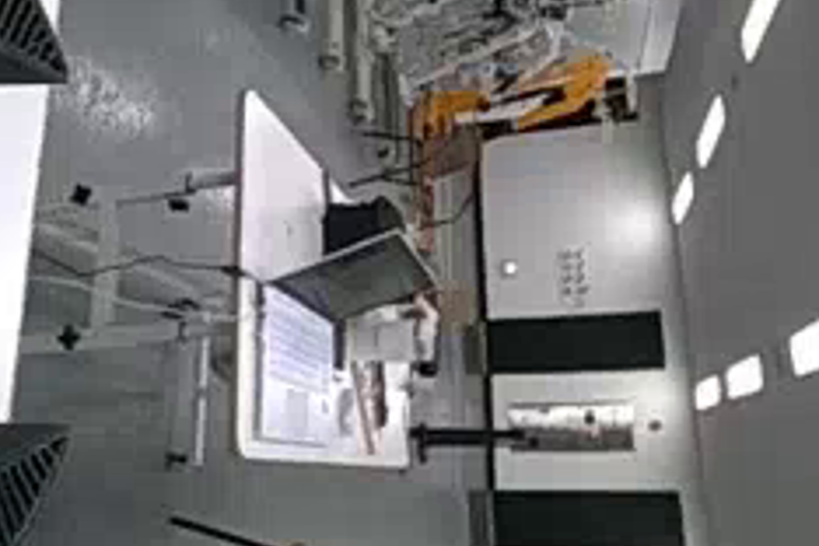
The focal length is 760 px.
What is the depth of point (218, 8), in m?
2.924
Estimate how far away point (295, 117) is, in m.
3.649
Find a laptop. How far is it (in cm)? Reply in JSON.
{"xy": [372, 274], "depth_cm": 131.0}
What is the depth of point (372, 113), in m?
4.989
